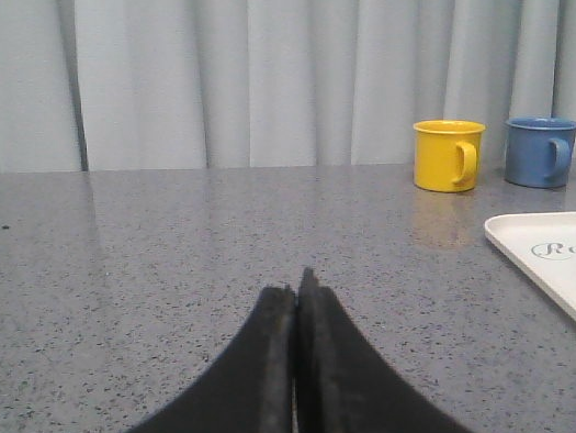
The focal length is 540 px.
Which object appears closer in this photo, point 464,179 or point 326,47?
point 464,179

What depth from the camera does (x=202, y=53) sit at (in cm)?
67.1

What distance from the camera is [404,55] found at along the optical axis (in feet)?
2.20

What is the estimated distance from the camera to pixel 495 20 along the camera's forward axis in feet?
2.19

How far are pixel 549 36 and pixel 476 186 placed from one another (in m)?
0.23

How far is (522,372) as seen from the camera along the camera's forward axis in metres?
0.28

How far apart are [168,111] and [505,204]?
16.25 inches

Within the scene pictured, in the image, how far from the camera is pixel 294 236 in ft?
1.53

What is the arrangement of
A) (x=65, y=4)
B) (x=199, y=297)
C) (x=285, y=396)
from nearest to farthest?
(x=285, y=396)
(x=199, y=297)
(x=65, y=4)

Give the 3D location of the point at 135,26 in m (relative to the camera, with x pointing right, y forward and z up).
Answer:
(-0.181, 0.641, 0.225)

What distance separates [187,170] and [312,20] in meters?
0.25

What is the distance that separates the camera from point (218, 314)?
1.127ft

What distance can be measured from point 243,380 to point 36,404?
0.23 m

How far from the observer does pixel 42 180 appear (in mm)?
668

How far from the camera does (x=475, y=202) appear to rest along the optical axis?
1.802 ft

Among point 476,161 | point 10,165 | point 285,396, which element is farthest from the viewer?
point 10,165

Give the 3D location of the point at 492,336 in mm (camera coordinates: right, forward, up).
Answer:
(117, 310, -69)

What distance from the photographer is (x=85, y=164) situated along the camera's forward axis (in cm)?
71.7

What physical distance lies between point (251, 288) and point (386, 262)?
4.22 inches

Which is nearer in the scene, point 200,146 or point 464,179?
point 464,179

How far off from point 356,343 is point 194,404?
3.0 cm

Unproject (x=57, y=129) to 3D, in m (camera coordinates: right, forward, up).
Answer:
(-0.289, 0.684, 0.110)

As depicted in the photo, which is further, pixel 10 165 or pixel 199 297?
pixel 10 165
